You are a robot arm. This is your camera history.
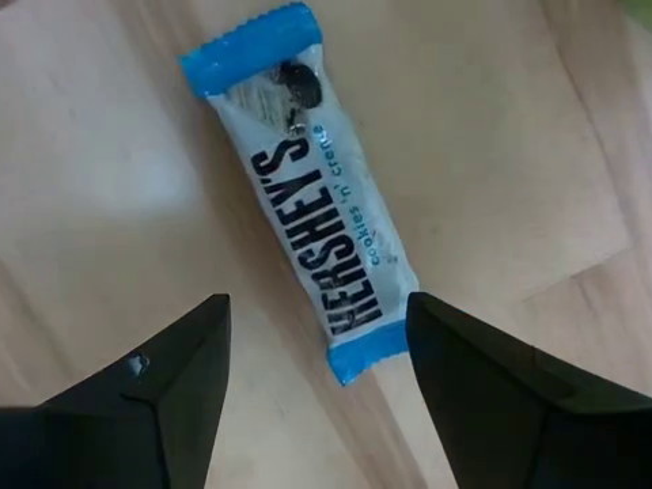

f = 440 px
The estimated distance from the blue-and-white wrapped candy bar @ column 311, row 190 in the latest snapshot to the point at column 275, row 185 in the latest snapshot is 0.9 centimetres.
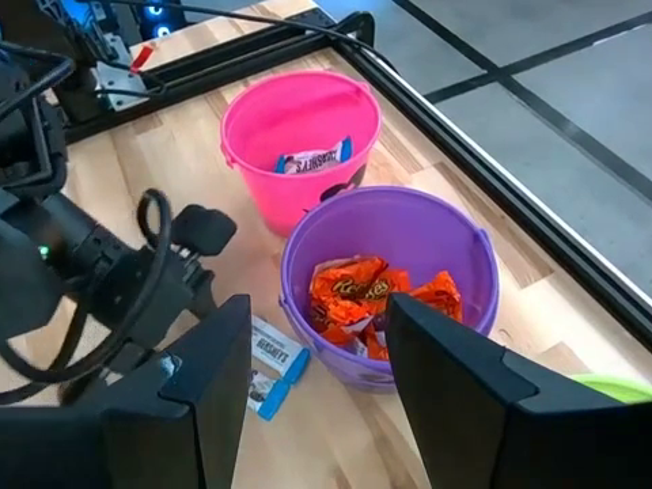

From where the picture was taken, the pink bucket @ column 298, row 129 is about 48.5 centimetres away.
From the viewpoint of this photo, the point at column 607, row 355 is 39.0 centimetres away.
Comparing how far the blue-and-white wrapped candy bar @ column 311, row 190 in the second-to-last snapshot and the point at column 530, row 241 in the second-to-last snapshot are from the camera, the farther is the point at column 530, row 241 in the second-to-last snapshot.
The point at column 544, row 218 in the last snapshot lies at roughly 45.8 centimetres from the camera.
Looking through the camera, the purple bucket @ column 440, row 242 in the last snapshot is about 36.0 centimetres away.
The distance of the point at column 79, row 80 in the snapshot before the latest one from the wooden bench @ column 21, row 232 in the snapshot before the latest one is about 4.2 centimetres.
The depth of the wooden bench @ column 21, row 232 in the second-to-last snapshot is 10.9 centimetres.
